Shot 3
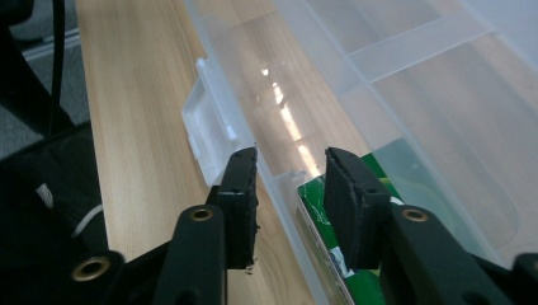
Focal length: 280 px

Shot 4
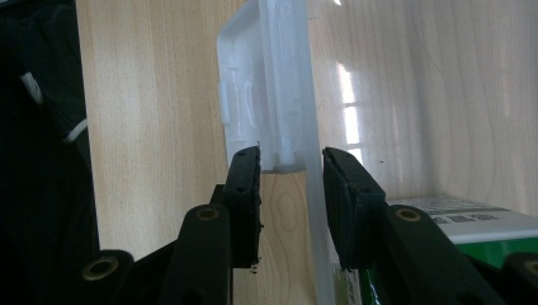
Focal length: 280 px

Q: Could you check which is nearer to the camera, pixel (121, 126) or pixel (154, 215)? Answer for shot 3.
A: Looks like pixel (154, 215).
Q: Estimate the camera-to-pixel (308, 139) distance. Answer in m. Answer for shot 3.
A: I'd say 0.255 m.
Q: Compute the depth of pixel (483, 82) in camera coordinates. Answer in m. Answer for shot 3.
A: Maybe 0.271 m.
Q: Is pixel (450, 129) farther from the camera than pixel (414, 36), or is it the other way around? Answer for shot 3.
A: Pixel (414, 36) sits farther back.
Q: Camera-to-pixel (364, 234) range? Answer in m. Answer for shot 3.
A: Estimated at 0.075 m.
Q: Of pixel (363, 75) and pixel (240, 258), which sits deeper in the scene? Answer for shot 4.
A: Pixel (363, 75) is farther.
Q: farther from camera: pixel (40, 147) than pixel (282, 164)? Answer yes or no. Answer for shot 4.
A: yes
